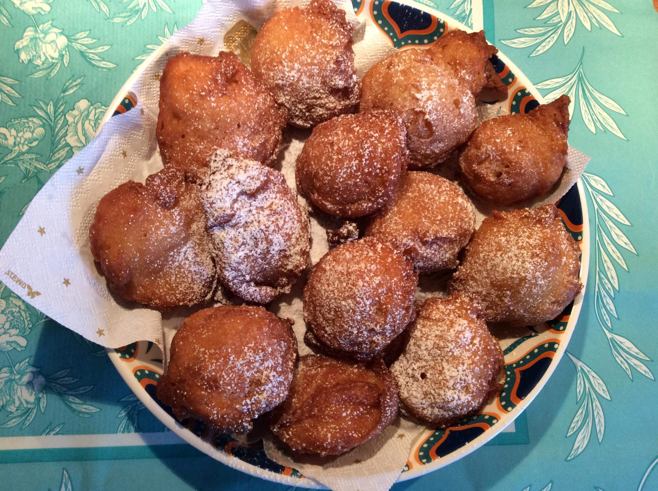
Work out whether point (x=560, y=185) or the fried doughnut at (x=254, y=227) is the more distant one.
Point (x=560, y=185).
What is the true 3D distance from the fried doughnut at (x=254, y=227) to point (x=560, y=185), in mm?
~191 millimeters.
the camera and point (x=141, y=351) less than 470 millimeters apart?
Yes.
